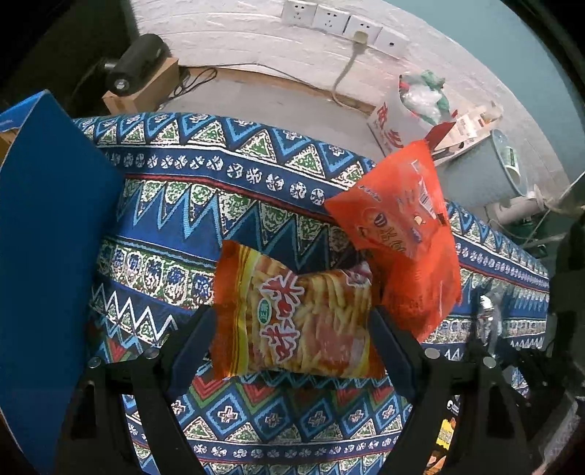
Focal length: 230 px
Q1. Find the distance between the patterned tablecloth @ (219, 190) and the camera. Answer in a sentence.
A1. Its depth is about 5.4 in.

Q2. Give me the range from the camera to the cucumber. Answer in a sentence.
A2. I can't see the cucumber here.

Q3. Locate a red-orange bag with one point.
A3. (402, 249)

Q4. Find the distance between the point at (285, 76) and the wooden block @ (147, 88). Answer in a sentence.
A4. That's roughly 17.7 in.

